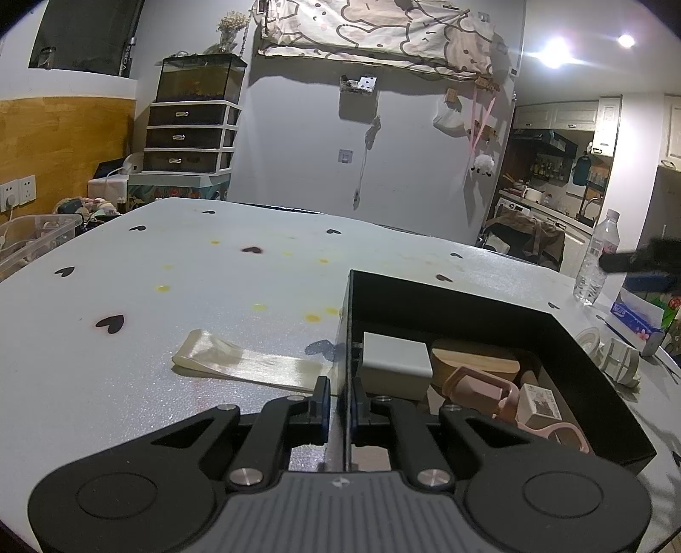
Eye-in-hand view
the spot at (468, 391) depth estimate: 20.4 centimetres
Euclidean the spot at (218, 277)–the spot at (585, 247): 236.6 centimetres
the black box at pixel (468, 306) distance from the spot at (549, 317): 8.8 centimetres
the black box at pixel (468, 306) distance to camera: 25.5 centimetres
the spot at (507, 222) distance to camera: 123.9 centimetres
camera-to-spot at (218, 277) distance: 34.5 centimetres
